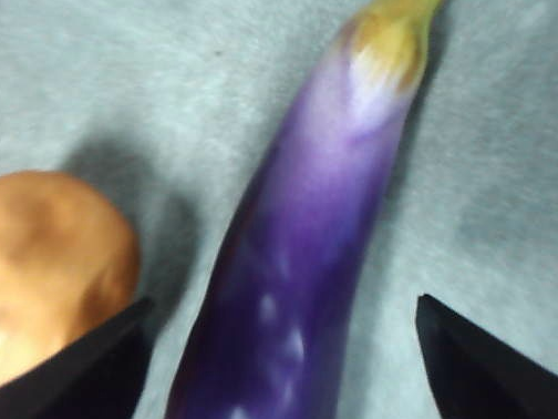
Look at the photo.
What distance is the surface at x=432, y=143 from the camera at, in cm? The camera is 14.2 centimetres from the surface at x=432, y=143.
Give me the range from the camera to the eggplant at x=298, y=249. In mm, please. The eggplant at x=298, y=249 sits about 107 millimetres away.
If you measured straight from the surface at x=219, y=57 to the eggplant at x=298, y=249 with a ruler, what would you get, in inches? Approximately 2.8 inches.
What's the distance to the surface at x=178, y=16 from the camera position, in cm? I'd estimate 14.8 centimetres.
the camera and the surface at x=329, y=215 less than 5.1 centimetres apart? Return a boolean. false
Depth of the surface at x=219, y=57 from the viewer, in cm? Somewhere near 14.8 centimetres.
